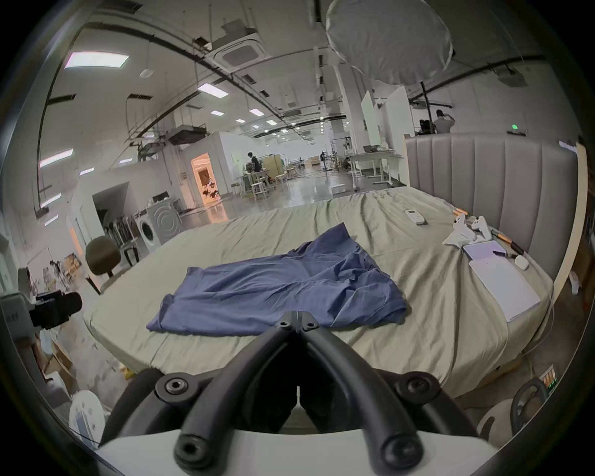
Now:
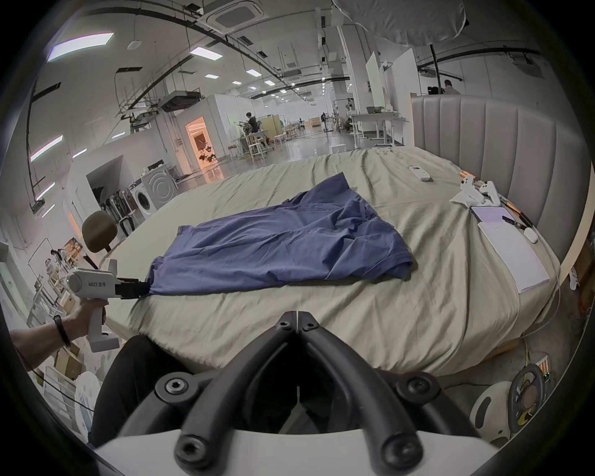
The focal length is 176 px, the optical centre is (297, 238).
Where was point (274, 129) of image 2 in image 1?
[275, 168]
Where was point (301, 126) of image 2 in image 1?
[302, 165]
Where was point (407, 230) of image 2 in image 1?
[402, 277]
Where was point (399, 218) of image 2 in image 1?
[396, 266]
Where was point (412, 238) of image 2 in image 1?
[407, 284]
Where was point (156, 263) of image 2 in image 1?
[168, 301]
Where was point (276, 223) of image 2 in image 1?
[284, 272]
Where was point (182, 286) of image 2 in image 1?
[197, 327]
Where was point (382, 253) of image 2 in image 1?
[379, 302]
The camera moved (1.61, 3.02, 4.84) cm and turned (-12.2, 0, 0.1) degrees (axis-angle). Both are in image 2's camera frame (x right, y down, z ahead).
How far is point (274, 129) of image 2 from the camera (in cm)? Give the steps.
Same point in image 1: (275, 168)
Lens distortion: too large to triangulate
Estimated depth ≈ 617.1 cm
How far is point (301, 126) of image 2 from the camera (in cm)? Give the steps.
Same point in image 1: (302, 165)
Lens distortion: too large to triangulate
Estimated depth ≈ 622.4 cm
